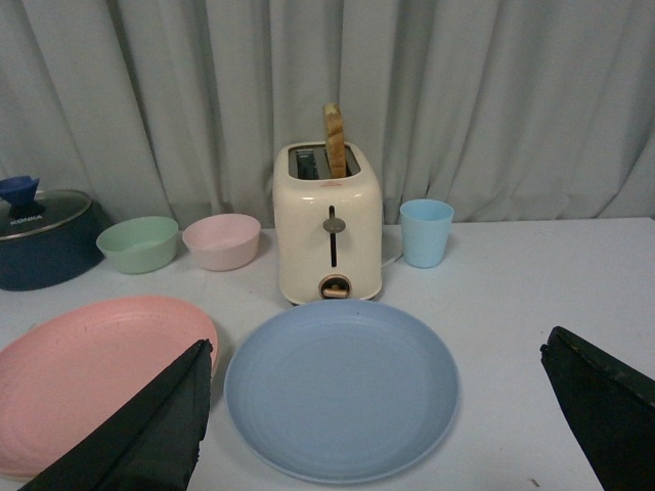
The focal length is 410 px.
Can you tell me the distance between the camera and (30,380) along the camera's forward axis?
424 millimetres

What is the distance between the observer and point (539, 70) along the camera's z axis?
57.5 centimetres

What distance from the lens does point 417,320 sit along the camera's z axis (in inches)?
18.23

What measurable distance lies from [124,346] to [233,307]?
0.447ft

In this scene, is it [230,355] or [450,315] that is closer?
[230,355]

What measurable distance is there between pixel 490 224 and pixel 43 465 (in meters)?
0.689

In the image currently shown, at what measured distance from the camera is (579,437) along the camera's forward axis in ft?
0.282

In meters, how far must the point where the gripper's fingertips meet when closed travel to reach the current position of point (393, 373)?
0.344

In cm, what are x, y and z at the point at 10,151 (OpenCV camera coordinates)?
(-48.8, -15.2, 62.1)

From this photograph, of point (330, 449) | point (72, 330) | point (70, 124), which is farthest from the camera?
point (70, 124)

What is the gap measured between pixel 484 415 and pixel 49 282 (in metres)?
0.600

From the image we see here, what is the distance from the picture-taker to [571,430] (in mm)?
87

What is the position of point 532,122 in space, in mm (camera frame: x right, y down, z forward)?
(310, -195, 613)

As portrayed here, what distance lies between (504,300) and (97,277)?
58.3cm

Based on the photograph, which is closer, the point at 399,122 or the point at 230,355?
the point at 230,355

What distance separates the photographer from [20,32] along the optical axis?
53.2cm

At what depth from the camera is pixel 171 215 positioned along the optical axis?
696 millimetres

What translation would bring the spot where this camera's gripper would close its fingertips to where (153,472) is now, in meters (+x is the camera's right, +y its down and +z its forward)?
(-0.038, 0.016, -0.031)

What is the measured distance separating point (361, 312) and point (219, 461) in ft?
0.725

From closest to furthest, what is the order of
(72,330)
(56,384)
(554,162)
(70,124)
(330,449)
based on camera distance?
(330,449), (56,384), (72,330), (70,124), (554,162)

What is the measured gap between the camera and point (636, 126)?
0.626 m

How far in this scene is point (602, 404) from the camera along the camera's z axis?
0.260 feet

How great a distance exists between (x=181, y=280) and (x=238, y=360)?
22.9 cm

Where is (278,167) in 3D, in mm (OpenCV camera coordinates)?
(-63, -107, 525)

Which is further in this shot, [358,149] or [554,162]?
[554,162]

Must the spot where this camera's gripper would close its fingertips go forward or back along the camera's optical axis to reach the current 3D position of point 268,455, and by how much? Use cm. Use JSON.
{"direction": "forward", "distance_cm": 23.8}

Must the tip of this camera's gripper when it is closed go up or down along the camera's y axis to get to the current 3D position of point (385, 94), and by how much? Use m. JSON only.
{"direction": "up", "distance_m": 0.243}
